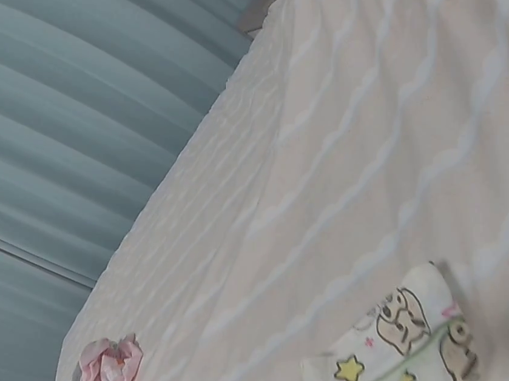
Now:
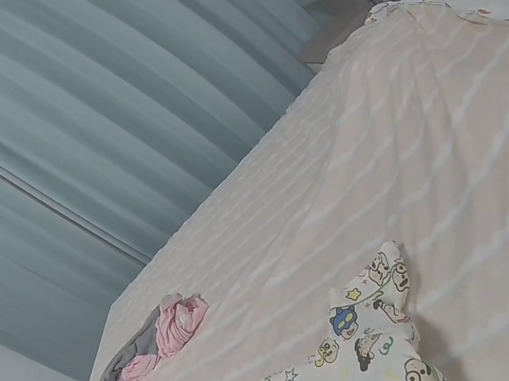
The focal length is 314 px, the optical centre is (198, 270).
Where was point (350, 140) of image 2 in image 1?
[308, 91]
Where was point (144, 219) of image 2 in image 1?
[83, 237]
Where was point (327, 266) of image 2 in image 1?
[294, 303]
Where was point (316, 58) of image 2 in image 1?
[257, 24]
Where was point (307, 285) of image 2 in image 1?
[265, 338]
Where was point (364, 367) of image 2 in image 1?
out of view
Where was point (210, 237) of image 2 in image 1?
[146, 253]
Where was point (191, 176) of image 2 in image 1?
[130, 178]
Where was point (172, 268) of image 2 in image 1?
[112, 295]
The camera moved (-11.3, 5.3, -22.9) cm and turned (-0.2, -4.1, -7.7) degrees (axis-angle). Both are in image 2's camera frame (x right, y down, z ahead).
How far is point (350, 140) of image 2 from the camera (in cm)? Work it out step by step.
Match in image 1: (308, 91)
Lens distortion: too large to triangulate
Estimated depth ≈ 58.8 cm
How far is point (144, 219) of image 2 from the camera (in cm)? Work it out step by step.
Match in image 1: (83, 237)
Lens distortion: small
With the camera's turn undone = (83, 237) rotated by (0.2, 4.1, 7.7) degrees = (113, 223)
Parallax in x = 113 - 144 = -31 px
Pixels from centre = 113 - 198 = -85 px
Depth = (focal length * move right - pixels from centre * move ahead) / parallax = (314 * (-11.3) - (-85) * (-22.9)) / (-31) = (-3548.2 - 1946.5) / (-31) = -5494.7 / (-31) = 177.2 cm
